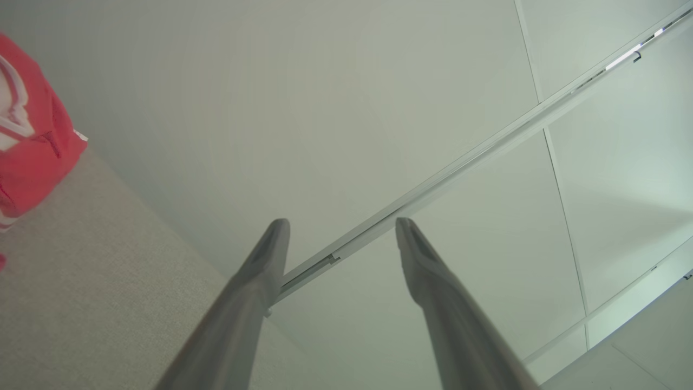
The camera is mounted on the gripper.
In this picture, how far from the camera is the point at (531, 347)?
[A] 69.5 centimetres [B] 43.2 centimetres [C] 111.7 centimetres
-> C
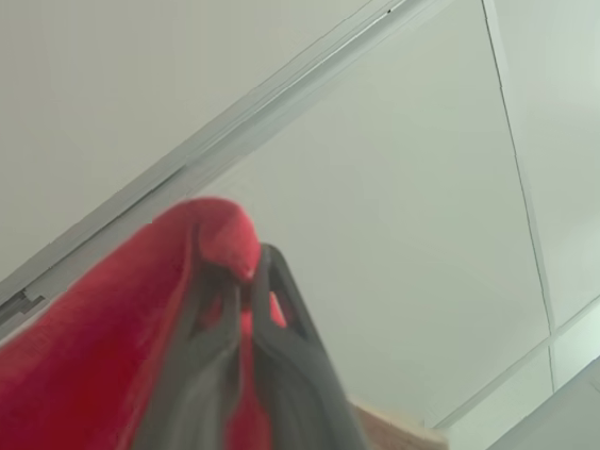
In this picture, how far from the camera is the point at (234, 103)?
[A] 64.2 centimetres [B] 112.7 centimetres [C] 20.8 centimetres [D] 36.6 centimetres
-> A
